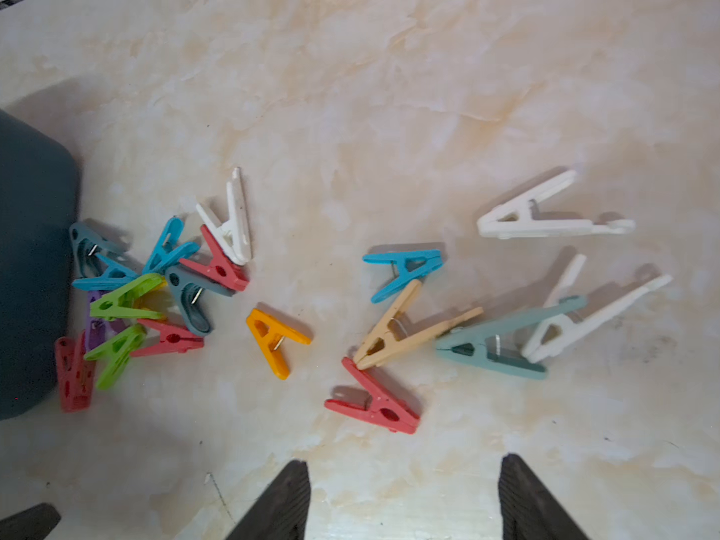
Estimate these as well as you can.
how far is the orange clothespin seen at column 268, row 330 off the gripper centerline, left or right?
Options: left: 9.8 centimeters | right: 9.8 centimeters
left: 9.8 centimeters
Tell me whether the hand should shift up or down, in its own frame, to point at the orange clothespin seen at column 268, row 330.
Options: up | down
down
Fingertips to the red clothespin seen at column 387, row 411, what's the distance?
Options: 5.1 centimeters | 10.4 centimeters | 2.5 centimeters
10.4 centimeters
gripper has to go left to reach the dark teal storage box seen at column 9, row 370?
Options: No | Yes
Yes
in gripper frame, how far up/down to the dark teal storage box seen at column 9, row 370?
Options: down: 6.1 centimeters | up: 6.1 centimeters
down: 6.1 centimeters
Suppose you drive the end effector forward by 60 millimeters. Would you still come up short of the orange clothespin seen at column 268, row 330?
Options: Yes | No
Yes
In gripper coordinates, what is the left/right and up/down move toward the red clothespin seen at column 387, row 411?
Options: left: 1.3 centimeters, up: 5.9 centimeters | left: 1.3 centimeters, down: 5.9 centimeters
left: 1.3 centimeters, down: 5.9 centimeters
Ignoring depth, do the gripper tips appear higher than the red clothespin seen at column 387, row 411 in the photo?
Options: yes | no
no
